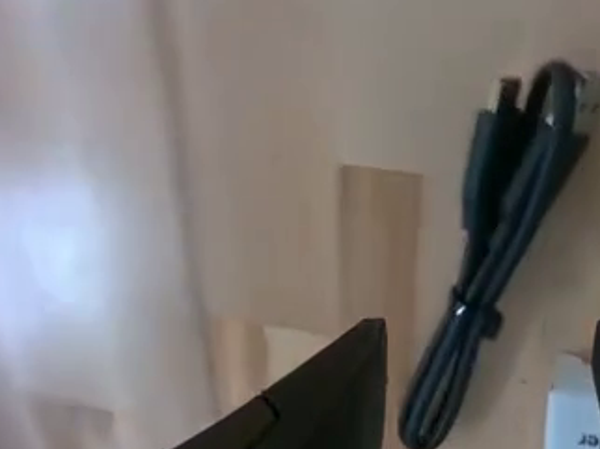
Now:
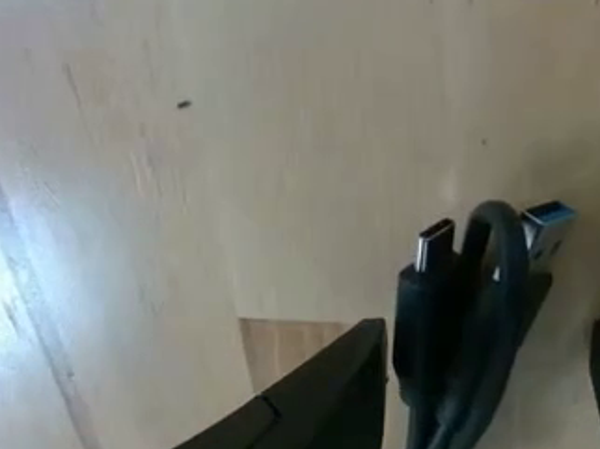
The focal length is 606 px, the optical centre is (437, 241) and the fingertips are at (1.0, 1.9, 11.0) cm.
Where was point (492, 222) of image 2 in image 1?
[552, 76]
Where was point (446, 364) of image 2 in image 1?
[503, 191]
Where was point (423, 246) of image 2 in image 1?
[497, 91]
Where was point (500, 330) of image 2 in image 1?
[549, 167]
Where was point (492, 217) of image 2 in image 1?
[553, 71]
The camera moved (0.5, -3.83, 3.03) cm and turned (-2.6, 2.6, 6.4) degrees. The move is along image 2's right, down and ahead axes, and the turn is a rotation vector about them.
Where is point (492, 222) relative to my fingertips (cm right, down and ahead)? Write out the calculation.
Same point in image 1: (552, 76)
Lens distortion: small
Without the rotation = (552, 76) rotated by (2.6, -2.6, -6.4) degrees = (504, 37)
Shift in y = 37 - 222 = -185 px
Pixels from centre = 37 - 241 = -204 px
Depth = (focal length * move down - pixels from centre * move ahead) / shift = (606 * (-3.83) - (-204) * 3.03) / (-185) = (-2320.98 - (-618.12)) / (-185) = -1702.86 / (-185) = 9.2 cm
Right of the camera = (x - centre x) * depth / focal length = (492 - 437) * 9.2 / 606 = 0.8 cm
Down from the camera = (y - centre y) * depth / focal length = (222 - 241) * 9.2 / 606 = -0.3 cm
From the fingertips = (right, down, depth) - fingertips = (0.8, -0.3, 9.2) - (1.0, 1.9, 11.0) = (-0.2, -2.2, -1.8) cm
Between the fingers? no
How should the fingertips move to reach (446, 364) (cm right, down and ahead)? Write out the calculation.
Same point in image 1: (503, 191)
Lens distortion: small
Without the rotation = (503, 191) rotated by (2.6, -2.6, -6.4) degrees = (468, 158)
Shift in y = 158 - 364 = -206 px
Pixels from centre = 158 - 241 = -83 px
Depth = (focal length * move down - pixels from centre * move ahead) / shift = (606 * (-3.83) - (-83) * 3.03) / (-206) = (-2320.98 - (-251.49)) / (-206) = -2069.49 / (-206) = 10.0 cm
Right of the camera = (x - centre x) * depth / focal length = (446 - 437) * 10.0 / 606 = 0.1 cm
Down from the camera = (y - centre y) * depth / focal length = (364 - 241) * 10.0 / 606 = 2.0 cm
From the fingertips = (right, down, depth) - fingertips = (0.1, 2.0, 10.0) - (1.0, 1.9, 11.0) = (-0.9, 0.1, -1.0) cm
Between the fingers? yes
